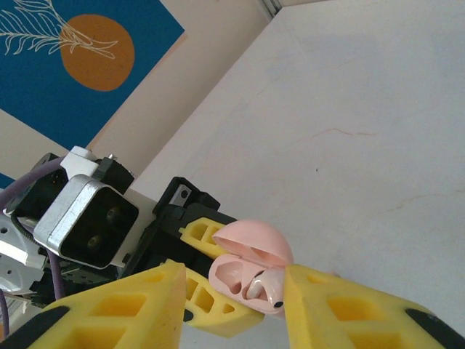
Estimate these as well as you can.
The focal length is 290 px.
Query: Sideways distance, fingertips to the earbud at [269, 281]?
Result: right: 16mm
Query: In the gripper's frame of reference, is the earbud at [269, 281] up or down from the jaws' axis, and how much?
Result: down: 32mm
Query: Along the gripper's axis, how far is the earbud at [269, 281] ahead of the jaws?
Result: 28mm
